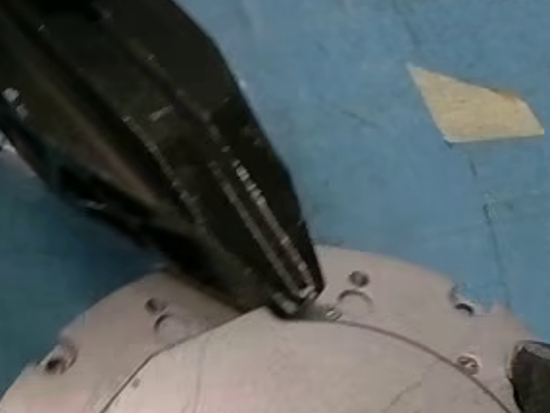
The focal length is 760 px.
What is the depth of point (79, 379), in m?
0.096
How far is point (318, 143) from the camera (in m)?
0.181
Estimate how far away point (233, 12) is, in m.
0.209
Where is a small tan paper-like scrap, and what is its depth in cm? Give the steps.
Location: (468, 110)
Edges: (426, 102), (541, 134)
Span in the image = √((541 − 426)² + (134 − 102)²) = 119 px
Physical span ≈ 2.8 cm
Distance from the camera = focal length × physical span / span in the image = 760 × 2.8 / 119 = 17.9 cm
